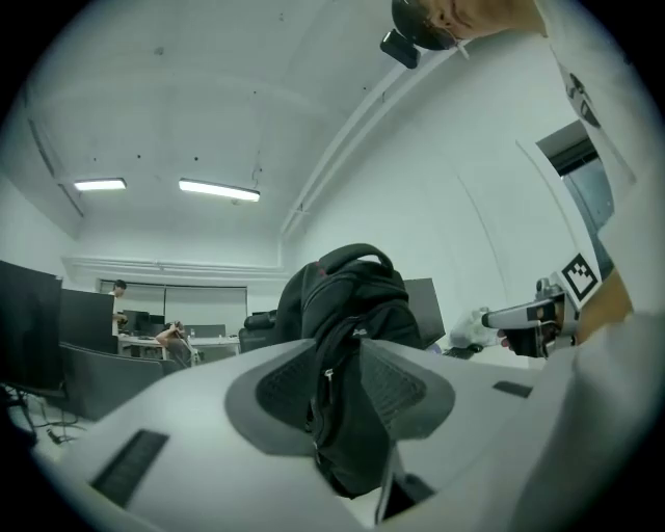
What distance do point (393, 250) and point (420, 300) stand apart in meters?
0.735

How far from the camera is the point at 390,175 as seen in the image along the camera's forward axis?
1.420 meters

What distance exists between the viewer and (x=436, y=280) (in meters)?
1.053

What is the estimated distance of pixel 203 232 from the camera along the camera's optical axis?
2.526m

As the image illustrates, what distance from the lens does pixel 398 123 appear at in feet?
4.173

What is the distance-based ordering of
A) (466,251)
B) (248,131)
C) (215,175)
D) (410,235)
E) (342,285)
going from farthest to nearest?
(215,175), (248,131), (410,235), (466,251), (342,285)

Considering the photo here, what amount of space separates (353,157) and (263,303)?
3161mm

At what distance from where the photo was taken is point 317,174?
181.0 cm

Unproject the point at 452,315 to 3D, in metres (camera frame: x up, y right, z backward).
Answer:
(-0.365, 0.841, -0.932)

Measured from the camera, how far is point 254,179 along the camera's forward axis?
2.223 m

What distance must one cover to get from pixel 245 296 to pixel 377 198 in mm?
3111

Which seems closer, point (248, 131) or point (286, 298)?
point (286, 298)

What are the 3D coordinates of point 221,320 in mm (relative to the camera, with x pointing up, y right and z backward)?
(-1148, -2278, -2687)

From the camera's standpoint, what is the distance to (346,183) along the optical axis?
2024 mm

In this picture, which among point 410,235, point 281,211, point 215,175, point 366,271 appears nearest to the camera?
point 366,271

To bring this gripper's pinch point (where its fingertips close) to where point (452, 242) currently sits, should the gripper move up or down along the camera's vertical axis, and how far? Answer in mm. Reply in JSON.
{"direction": "up", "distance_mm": 208}

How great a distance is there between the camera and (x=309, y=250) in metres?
2.874

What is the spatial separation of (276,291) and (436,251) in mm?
3131

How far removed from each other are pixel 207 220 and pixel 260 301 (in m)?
2.019

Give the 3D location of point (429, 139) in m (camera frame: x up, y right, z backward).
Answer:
(1.097, 0.839, -1.037)

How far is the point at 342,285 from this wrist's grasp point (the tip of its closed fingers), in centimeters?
12.5

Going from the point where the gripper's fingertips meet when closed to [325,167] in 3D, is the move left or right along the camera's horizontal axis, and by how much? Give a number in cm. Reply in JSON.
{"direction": "left", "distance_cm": 11.7}

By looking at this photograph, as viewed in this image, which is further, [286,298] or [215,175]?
[215,175]

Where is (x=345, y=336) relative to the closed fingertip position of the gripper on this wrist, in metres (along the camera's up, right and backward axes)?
(-0.055, 0.009, -0.113)

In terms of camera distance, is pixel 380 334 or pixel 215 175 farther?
pixel 215 175

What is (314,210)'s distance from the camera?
2784 millimetres

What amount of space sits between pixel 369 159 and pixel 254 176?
185.5cm
